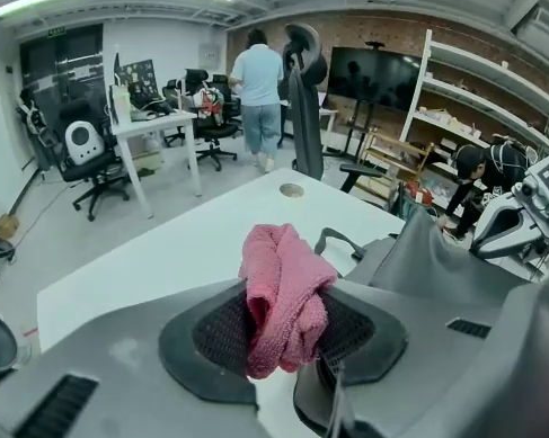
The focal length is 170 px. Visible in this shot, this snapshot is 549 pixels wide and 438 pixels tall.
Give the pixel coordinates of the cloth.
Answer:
(284,294)

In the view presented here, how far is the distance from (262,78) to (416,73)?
6.212 ft

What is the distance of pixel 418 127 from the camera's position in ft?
5.728

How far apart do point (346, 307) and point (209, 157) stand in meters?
2.566

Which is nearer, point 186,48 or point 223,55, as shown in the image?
point 186,48

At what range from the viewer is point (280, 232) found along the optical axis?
131 mm

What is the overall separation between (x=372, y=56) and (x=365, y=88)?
45.0 cm

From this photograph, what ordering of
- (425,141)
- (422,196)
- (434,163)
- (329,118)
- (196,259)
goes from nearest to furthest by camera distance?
(196,259)
(422,196)
(434,163)
(425,141)
(329,118)

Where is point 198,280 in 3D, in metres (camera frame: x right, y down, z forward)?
(-0.098, 0.083, 0.212)

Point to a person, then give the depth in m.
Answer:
[258,97], 1.391 m

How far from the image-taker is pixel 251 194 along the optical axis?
0.358 m

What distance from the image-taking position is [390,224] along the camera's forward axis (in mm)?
311

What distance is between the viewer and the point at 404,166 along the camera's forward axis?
1.520 meters

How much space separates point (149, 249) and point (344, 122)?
10.100 ft

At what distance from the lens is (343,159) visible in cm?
257.9

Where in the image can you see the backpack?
[443, 256]

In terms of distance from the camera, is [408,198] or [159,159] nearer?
[408,198]

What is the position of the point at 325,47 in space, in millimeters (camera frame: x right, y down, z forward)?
(856, -2849, 1945)

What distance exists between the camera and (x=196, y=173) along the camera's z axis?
1.412 m

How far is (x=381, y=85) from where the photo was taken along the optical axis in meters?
1.575
